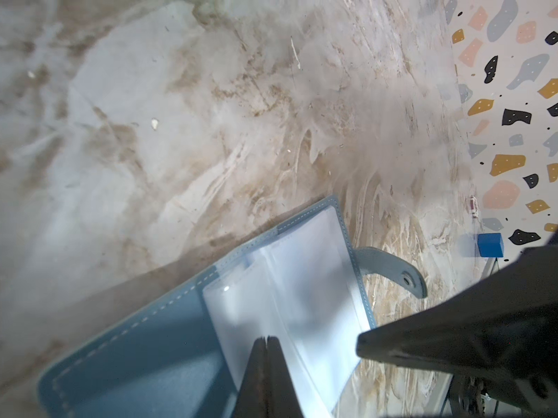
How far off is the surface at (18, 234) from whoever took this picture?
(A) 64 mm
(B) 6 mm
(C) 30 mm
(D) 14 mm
(A)
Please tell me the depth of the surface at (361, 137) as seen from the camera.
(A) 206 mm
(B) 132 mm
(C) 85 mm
(A)
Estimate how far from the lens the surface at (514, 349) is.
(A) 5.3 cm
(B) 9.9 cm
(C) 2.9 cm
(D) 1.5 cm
(B)
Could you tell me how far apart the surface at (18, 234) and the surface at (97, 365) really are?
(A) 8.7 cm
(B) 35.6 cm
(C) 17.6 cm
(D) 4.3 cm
(D)
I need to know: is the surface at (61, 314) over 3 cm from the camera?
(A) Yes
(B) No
(A)
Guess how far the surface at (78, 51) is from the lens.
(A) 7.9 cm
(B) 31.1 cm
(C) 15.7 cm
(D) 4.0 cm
(A)
